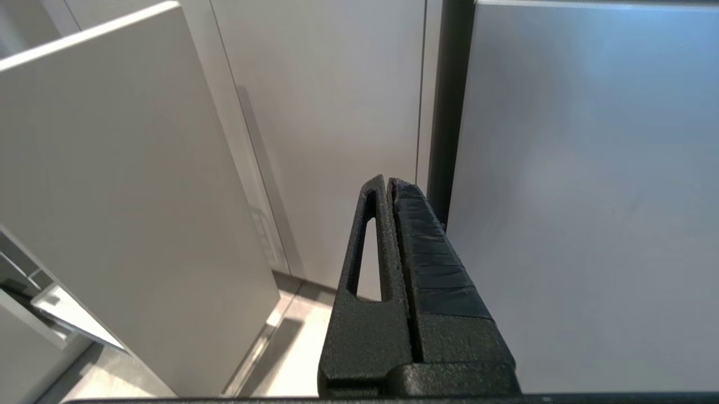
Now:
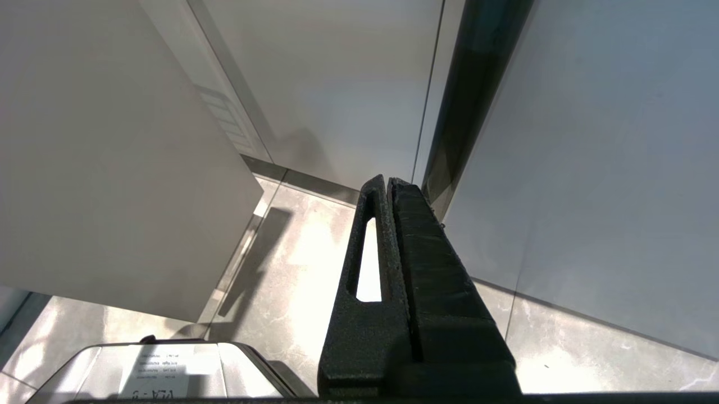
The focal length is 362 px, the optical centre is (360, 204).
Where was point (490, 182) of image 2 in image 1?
[465, 262]
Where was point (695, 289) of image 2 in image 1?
[661, 366]
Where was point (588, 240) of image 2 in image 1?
[555, 316]
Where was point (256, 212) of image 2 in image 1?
[269, 321]
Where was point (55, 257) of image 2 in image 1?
[130, 304]
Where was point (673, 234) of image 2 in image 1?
[611, 299]
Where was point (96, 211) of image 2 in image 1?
[164, 275]
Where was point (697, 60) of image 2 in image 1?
[556, 158]
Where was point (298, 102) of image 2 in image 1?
[319, 215]
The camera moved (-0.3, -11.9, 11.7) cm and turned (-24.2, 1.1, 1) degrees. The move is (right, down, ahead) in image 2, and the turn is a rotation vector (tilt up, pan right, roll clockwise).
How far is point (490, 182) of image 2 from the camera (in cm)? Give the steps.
Same point in image 1: (465, 262)
Lens distortion: small
Without the rotation = (465, 262) rotated by (24.2, -1.1, -1) degrees = (459, 105)
Disparity in y = 105 − 182 = -77 px
Pixels from centre = 105 − 204 = -99 px
Depth = (focal length × move down − pixels from centre × move ahead) ÷ disparity = (362 × (-11.9) − (-99) × 11.7) ÷ (-77) = (-4307.8 − (-1158.3)) ÷ (-77) = -3149.5 ÷ (-77) = 40.9 cm
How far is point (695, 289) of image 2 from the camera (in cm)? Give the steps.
Same point in image 1: (661, 366)
Lens distortion: small
Without the rotation = (661, 366) rotated by (24.2, -1.1, -1) degrees = (626, 198)
Disparity in y = 198 − 289 = -91 px
Pixels from centre = 198 − 204 = -6 px
Depth = (focal length × move down − pixels from centre × move ahead) ÷ disparity = (362 × (-11.9) − (-6) × 11.7) ÷ (-91) = (-4307.8 − (-70.2)) ÷ (-91) = -4237.6 ÷ (-91) = 46.6 cm
